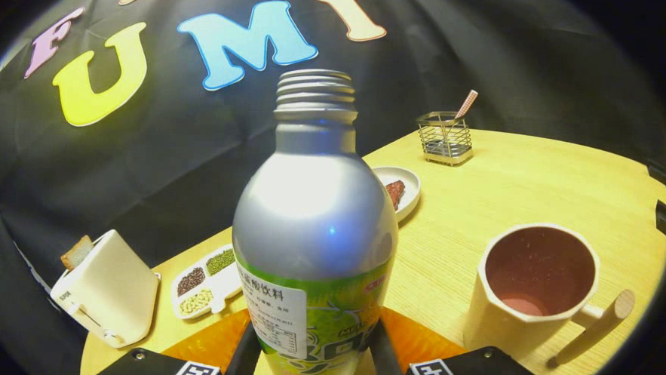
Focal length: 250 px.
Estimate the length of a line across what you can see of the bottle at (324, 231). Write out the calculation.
Actual span ≈ 5.7 cm
Opposite edges: (236, 212), (395, 248)
Span in the image = sqrt((395 - 236)^2 + (248 - 212)^2) = 163 px
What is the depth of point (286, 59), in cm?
54.6
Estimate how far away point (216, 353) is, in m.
0.085
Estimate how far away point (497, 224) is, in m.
0.253
